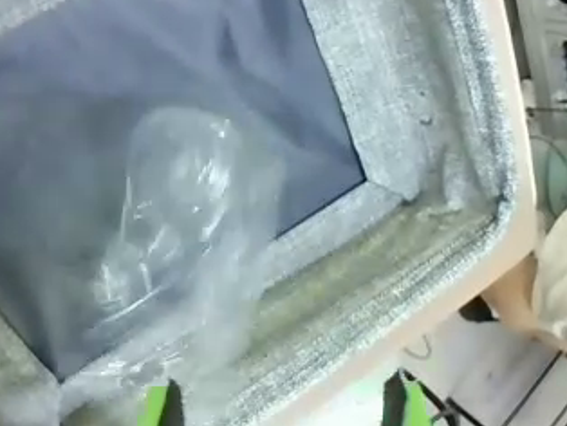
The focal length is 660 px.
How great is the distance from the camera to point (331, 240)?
1.190ft

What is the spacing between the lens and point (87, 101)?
28.0 centimetres

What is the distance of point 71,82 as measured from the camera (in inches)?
10.76

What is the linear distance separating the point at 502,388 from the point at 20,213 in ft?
6.81

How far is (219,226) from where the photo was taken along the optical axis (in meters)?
0.33

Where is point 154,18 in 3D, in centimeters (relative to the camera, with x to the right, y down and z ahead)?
(-5.7, -8.8, 28.3)

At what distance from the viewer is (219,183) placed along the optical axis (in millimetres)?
326

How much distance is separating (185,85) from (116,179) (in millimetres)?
54

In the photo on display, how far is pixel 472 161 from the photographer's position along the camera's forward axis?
34.2cm

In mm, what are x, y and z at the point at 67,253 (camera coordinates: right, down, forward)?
(-101, 19, 296)

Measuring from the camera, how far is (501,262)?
1.529 feet

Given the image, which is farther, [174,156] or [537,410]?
[537,410]

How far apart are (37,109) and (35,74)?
0.01 meters

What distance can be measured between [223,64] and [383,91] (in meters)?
0.09

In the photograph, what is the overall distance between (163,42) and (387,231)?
0.16 m

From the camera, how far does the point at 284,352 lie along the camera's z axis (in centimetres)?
31.0

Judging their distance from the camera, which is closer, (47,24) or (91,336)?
(47,24)

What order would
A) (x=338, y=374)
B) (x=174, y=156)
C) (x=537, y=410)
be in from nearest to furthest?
1. (x=174, y=156)
2. (x=338, y=374)
3. (x=537, y=410)

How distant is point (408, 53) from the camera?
1.083 feet

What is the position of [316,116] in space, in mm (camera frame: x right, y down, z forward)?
(18, -51, 342)

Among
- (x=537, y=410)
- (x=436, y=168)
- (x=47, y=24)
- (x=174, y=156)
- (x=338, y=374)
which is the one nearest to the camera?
(x=47, y=24)

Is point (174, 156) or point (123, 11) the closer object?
point (123, 11)

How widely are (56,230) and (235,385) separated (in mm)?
112
